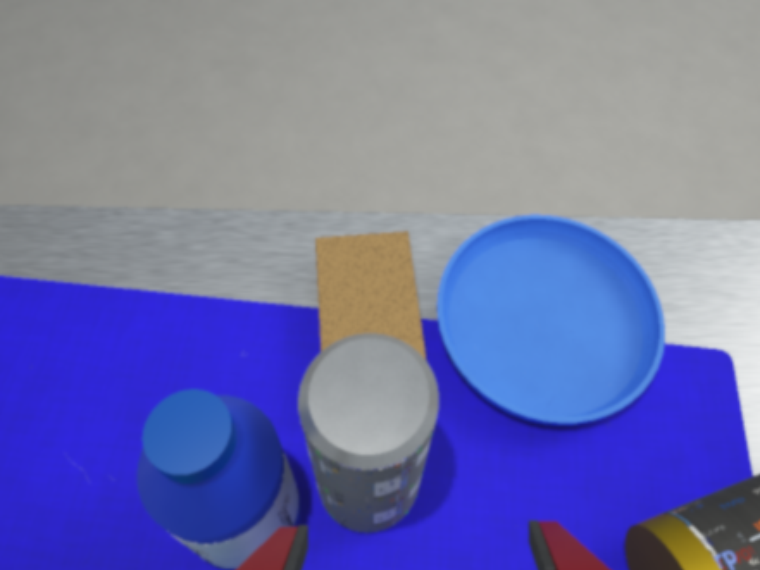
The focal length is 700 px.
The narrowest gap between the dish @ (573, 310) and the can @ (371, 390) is 2in.
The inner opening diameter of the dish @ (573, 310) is 5in.
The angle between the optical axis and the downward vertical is 28°.
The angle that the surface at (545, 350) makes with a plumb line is 90°.
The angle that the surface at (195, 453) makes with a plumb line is 90°.
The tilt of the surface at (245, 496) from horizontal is 62°.
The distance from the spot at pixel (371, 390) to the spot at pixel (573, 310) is 8in.
